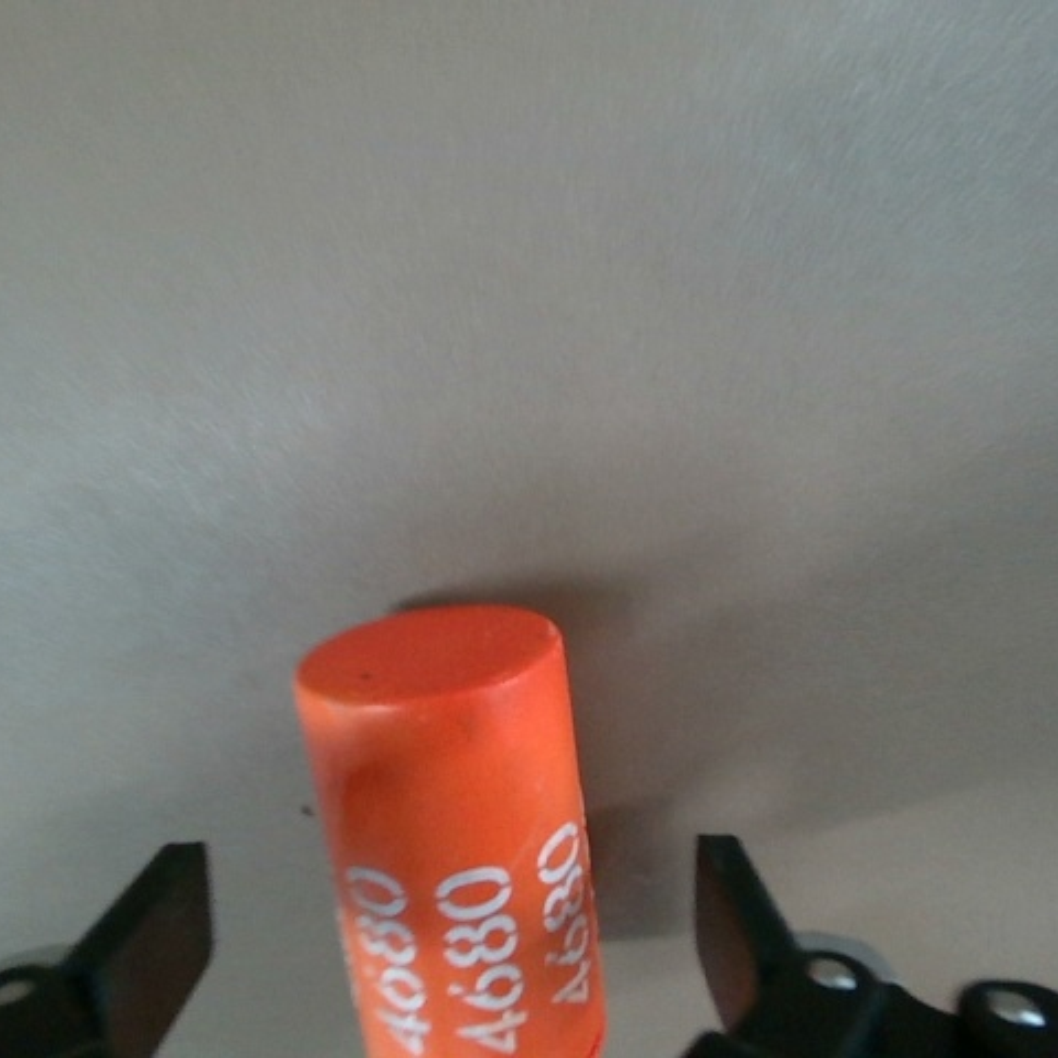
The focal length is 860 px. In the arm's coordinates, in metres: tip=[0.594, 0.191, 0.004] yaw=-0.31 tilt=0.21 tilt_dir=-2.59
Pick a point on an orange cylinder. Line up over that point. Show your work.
Orange cylinder: at (437, 710)
Spot straight below the gripper: (455, 861)
Offset right in the picture ≈ 0.005 m (measured parallel to the ground, though from here the point appears left of the landing spot)
Offset up in the picture ≈ 0.045 m
Picture right, in the arm's axes = (cos(yaw), sin(yaw)) = (cos(-0.31), sin(-0.31)) = (0.952, -0.305)
Picture up, in the arm's axes = (-sin(yaw), cos(yaw)) = (0.305, 0.952)
Move = offset right × picture right + offset up × picture up = 0.005 × (0.952, -0.305) + 0.045 × (0.305, 0.952) = (0.018, 0.041) m
Goal = tip + move = (0.594, 0.191) + (0.018, 0.041) = (0.612, 0.232) m
Length of the move = √(0.018² + 0.041²) = 0.045 m
Lined up already (within 0.02 m)? 0.045 ≥ 0.02, so no
